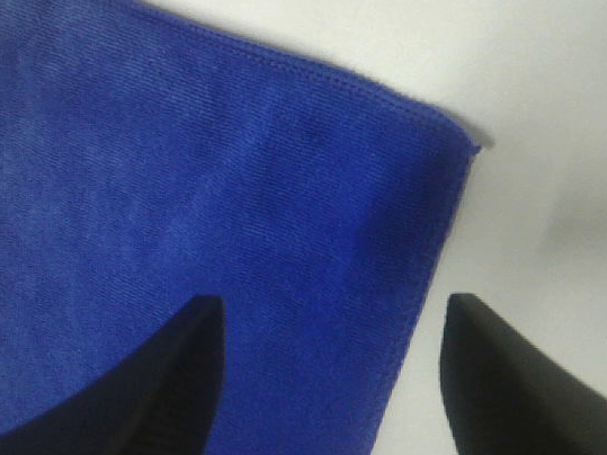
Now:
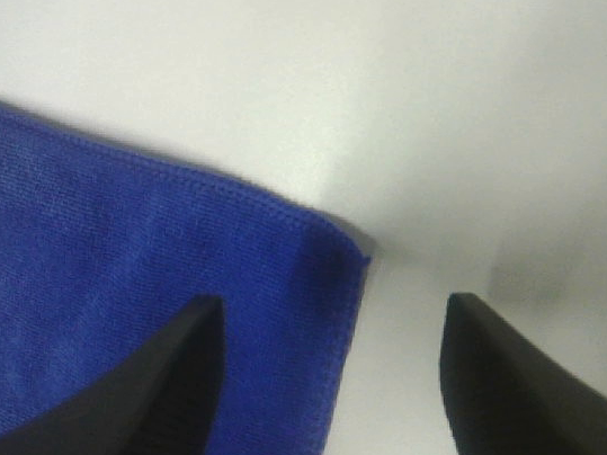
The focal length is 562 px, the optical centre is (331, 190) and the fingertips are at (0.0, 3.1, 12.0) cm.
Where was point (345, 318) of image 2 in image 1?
[447, 205]
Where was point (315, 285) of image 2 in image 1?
[422, 173]
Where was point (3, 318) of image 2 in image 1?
[121, 196]
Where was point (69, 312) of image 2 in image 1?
[184, 192]
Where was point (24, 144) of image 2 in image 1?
[149, 35]
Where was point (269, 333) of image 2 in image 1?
[373, 216]
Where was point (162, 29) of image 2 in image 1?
out of view
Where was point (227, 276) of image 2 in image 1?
[335, 163]
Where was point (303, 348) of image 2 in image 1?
[404, 231]
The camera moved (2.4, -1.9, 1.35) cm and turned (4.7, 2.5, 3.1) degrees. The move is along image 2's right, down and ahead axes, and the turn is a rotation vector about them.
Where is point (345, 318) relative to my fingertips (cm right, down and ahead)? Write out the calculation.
Same point in image 1: (447, 205)
Lens distortion: small
Without the rotation = (447, 205) rotated by (-4.7, -2.5, -3.1) degrees = (424, 245)
Parallax in x = 424 - 345 = 79 px
Pixels from centre = 424 - 331 = 93 px
Depth = (focal length · move right - pixels from centre · move ahead) / parallax = (562 · 2.4 - 93 · 1.35) / 79 = (1348.8 - 125.55) / 79 = 1223.25 / 79 = 15.5 cm
Right of the camera = (x - centre x) · depth / focal length = (345 - 331) · 15.5 / 562 = 0.4 cm
Down from the camera = (y - centre y) · depth / focal length = (318 - 190) · 15.5 / 562 = 3.5 cm
Offset = (right, down, depth) - fingertips = (0.4, 3.5, 15.5) - (0.0, 3.1, 12.0) = (0.4, 0.4, 3.5) cm
Would closing now pinch that exact spot? no
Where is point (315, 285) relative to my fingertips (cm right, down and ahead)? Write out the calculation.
Same point in image 1: (422, 173)
Lens distortion: small
Without the rotation = (422, 173) rotated by (-4.7, -2.5, -3.1) degrees = (397, 215)
Parallax in x = 397 - 315 = 82 px
Pixels from centre = 397 - 331 = 66 px
Depth = (focal length · move right - pixels from centre · move ahead) / parallax = (562 · 2.4 - 66 · 1.35) / 82 = (1348.8 - 89.1) / 82 = 1259.7 / 82 = 15.4 cm
Right of the camera = (x - centre x) · depth / focal length = (315 - 331) · 15.4 / 562 = -0.4 cm
Down from the camera = (y - centre y) · depth / focal length = (285 - 190) · 15.4 / 562 = 2.6 cm
Offset = (right, down, depth) - fingertips = (-0.4, 2.6, 15.4) - (0.0, 3.1, 12.0) = (-0.4, -0.5, 3.4) cm
Would closing now pinch that exact spot? no
